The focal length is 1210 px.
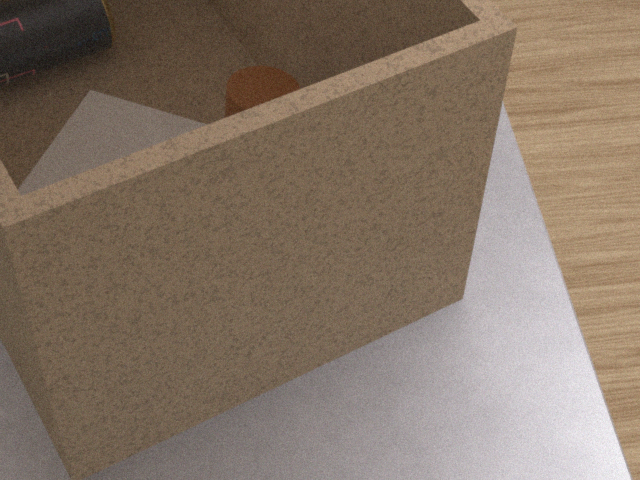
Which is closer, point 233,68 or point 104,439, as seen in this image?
point 104,439

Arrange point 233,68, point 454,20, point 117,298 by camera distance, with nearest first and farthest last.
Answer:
point 117,298 < point 454,20 < point 233,68

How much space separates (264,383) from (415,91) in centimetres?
21.1

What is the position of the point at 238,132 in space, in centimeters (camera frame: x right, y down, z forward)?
(-3.6, -4.7, 53.3)

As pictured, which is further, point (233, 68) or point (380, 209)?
point (233, 68)

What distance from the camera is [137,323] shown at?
591 mm

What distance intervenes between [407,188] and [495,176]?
201 millimetres

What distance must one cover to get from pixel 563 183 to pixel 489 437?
1011mm

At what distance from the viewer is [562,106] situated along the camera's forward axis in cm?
175.0

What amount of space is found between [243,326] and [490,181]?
0.812 ft

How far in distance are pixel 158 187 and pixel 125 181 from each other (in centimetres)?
1.9

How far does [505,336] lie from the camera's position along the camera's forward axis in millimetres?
736

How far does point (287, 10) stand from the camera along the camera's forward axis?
0.790 meters

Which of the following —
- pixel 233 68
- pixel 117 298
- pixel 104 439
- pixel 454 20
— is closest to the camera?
pixel 117 298

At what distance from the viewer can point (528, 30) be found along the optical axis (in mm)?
1853

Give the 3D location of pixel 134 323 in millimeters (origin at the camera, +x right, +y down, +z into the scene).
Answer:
(-90, 41, 590)

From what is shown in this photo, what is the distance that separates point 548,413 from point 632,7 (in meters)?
1.329

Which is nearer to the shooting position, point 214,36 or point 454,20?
point 454,20

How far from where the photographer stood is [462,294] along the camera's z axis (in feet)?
2.455

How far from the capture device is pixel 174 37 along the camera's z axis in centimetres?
89.4

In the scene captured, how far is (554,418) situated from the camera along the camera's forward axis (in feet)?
2.297

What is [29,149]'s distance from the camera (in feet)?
2.685

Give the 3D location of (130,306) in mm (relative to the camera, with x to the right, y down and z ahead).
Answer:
(-91, 32, 578)
